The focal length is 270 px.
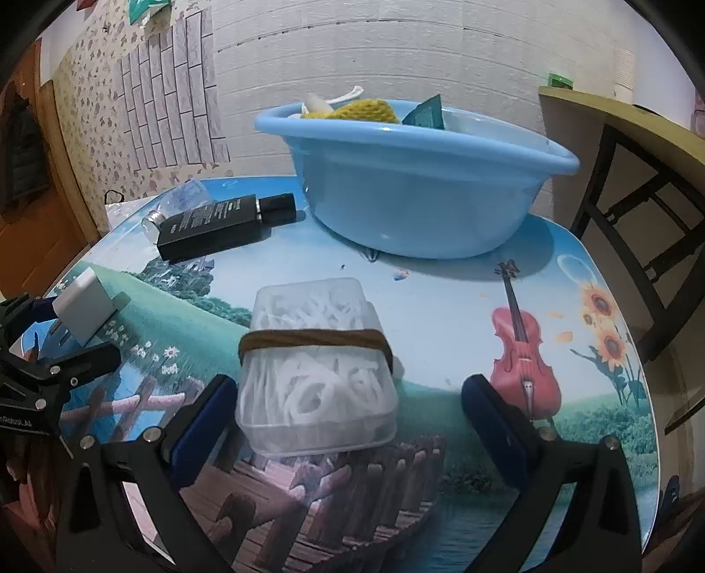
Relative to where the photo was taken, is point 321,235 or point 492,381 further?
point 321,235

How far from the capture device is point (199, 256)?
0.633 feet

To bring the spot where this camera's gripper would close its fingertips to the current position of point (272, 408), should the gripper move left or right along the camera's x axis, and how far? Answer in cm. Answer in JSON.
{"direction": "left", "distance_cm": 2.7}

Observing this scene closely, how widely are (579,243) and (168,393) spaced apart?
383mm

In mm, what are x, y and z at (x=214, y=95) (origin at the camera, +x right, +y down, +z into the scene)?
(-423, -633, 592)

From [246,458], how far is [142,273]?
0.185 metres

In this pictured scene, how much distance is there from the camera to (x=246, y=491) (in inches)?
3.20

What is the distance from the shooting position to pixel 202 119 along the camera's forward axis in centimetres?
66.1

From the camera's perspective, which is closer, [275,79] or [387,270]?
[387,270]

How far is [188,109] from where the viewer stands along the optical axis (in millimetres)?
636

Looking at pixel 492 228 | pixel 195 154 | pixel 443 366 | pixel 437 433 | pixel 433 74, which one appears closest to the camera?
pixel 437 433

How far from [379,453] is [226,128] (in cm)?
92.6

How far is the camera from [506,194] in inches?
4.86

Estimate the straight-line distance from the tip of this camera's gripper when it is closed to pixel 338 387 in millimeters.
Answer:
42

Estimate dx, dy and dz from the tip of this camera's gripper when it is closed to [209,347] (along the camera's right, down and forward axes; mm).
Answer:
(-77, -9, 2)

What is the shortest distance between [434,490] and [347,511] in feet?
0.113

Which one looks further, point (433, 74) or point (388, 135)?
point (433, 74)

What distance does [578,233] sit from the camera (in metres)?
0.476

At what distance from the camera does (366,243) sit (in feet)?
0.577

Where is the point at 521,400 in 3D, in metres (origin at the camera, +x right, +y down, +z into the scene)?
(0.084, 0.050, 0.107)

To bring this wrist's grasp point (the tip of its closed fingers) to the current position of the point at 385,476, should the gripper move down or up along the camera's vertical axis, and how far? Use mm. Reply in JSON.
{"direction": "down", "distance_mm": 33}

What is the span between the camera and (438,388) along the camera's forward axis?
0.381ft

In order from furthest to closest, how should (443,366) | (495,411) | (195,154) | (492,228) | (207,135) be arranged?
(195,154)
(207,135)
(492,228)
(443,366)
(495,411)

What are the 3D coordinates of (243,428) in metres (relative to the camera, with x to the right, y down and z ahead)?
(-0.036, 0.045, 0.080)

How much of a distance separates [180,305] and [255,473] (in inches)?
4.71

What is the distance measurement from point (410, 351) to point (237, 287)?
115 mm

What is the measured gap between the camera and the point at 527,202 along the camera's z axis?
0.140m
